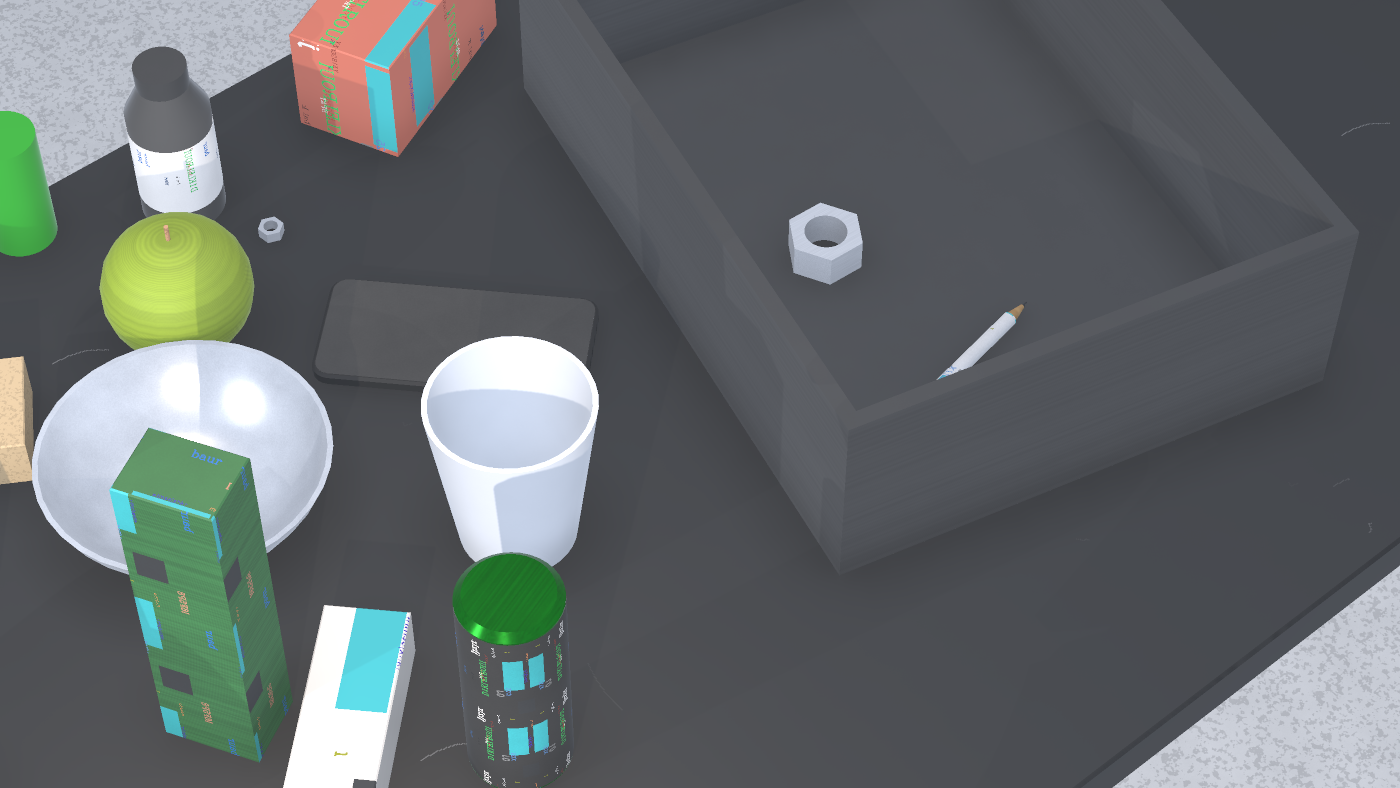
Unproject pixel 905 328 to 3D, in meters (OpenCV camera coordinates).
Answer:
(0.114, -0.036, 1.712)

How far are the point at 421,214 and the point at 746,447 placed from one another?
0.252m

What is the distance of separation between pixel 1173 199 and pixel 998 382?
10.58 inches

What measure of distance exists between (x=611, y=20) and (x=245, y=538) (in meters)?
0.508

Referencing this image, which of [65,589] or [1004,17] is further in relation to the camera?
[1004,17]

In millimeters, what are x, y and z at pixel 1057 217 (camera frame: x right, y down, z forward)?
(205, -101, 1765)

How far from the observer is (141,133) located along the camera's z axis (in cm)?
170.4

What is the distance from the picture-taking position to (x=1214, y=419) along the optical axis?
65.70 inches

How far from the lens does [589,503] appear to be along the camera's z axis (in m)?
1.637

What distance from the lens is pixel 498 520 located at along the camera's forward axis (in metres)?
1.559

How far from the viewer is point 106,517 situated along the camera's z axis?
1620 millimetres

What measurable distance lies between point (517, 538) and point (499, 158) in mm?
309

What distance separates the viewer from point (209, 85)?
3065mm

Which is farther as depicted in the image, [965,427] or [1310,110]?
[1310,110]

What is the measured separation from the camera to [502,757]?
149.5cm

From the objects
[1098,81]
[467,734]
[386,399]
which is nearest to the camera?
[467,734]

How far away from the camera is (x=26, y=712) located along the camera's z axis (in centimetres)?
155.1
